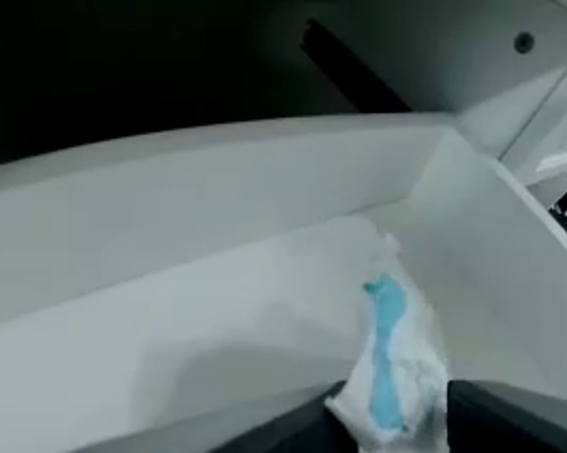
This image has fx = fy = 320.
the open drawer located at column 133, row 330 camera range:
0.170 meters.
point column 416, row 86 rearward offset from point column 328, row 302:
0.063 meters.
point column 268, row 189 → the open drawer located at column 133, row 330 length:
0.102 meters.
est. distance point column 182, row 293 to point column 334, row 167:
0.112 meters.
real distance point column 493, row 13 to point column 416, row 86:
0.093 meters.
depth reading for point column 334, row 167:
0.192 meters.
